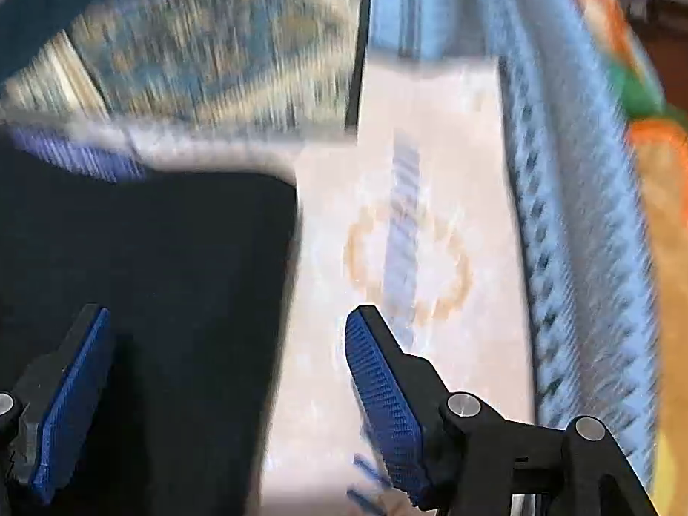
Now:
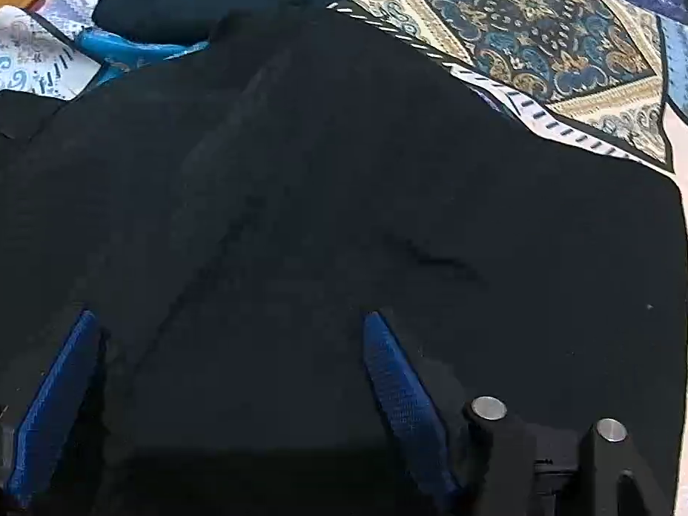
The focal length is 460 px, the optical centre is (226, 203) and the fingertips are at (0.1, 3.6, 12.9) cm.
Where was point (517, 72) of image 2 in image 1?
[158, 101]
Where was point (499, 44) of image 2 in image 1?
[142, 82]
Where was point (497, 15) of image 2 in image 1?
[147, 52]
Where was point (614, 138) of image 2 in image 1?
[265, 120]
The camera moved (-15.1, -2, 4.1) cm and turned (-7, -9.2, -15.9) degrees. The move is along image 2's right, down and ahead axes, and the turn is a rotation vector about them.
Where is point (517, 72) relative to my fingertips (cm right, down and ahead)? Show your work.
Same point in image 1: (158, 101)
Lens distortion: too large to triangulate
Depth by eye ≈ 22.9 cm
Right of the camera ≈ 17.6 cm
Down from the camera ≈ -7.9 cm
Offset = (right, down, depth) − fingertips = (17.6, -7.9, 22.9) − (0.1, 3.6, 12.9) = (17.5, -11.5, 10.0) cm
Would the fingertips close on that exact spot? no
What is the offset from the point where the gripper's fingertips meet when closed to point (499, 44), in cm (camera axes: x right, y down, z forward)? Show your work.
Same point in image 1: (142, 82)
Lens distortion: too large to triangulate
Depth by eye ≈ 23.6 cm
Right of the camera ≈ 16.9 cm
Down from the camera ≈ -9.8 cm
Offset = (right, down, depth) − fingertips = (16.9, -9.8, 23.6) − (0.1, 3.6, 12.9) = (16.8, -13.4, 10.7) cm
Would the fingertips close on that exact spot? no
